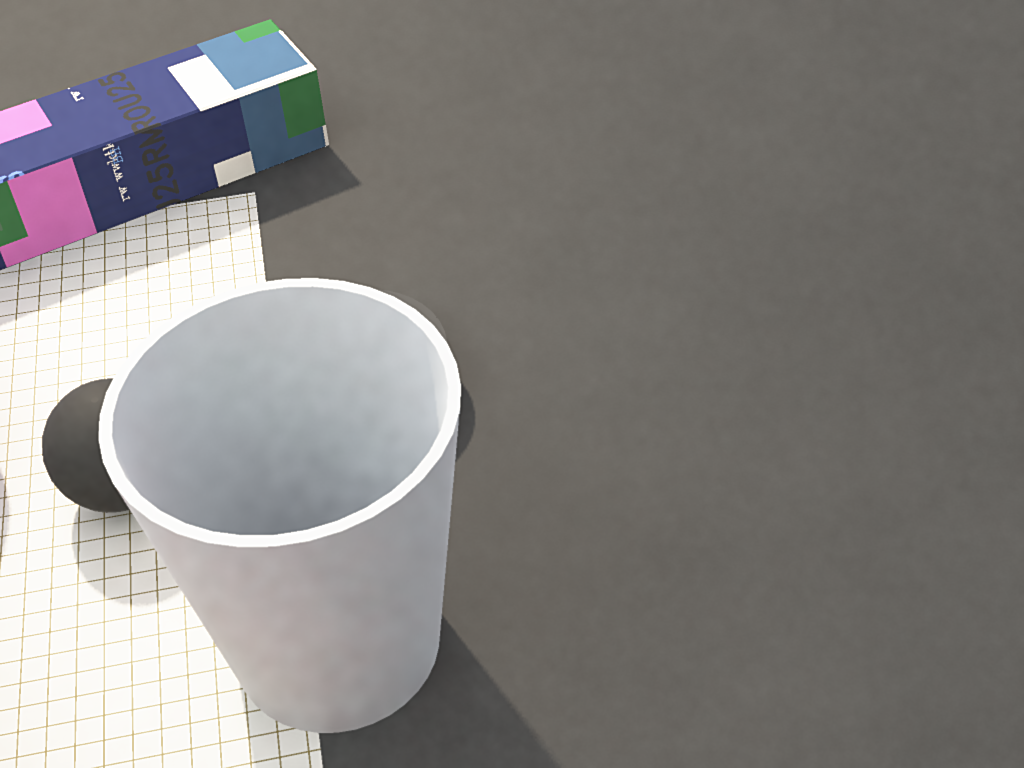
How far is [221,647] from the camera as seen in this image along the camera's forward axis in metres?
0.37

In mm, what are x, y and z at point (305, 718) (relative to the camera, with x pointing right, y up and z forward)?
(-57, -93, 383)

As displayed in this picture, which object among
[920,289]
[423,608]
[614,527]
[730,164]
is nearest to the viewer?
[423,608]

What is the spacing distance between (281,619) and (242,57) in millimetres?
297

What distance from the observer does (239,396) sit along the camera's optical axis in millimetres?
378

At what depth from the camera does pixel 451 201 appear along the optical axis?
0.55 m

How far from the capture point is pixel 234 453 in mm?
386

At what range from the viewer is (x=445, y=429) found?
1.067 feet

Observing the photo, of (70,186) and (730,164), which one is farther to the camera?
(730,164)

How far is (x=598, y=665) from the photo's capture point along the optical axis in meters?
0.40

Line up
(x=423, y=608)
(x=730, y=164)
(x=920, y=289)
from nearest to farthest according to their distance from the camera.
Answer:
(x=423, y=608), (x=920, y=289), (x=730, y=164)

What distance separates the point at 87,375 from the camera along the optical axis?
19.31 inches

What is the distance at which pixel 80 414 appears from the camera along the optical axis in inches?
16.55

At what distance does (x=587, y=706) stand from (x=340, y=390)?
0.11m

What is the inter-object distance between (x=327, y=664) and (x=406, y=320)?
0.09m

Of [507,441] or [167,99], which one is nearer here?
[507,441]

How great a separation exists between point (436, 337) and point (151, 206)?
0.24m

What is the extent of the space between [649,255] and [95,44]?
290mm

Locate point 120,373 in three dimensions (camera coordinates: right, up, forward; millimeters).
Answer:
(-97, 3, 342)

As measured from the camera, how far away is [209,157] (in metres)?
0.55

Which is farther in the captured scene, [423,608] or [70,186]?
[70,186]

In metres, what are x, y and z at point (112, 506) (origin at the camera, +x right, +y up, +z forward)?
(-0.124, -0.038, 0.429)

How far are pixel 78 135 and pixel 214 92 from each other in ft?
0.18
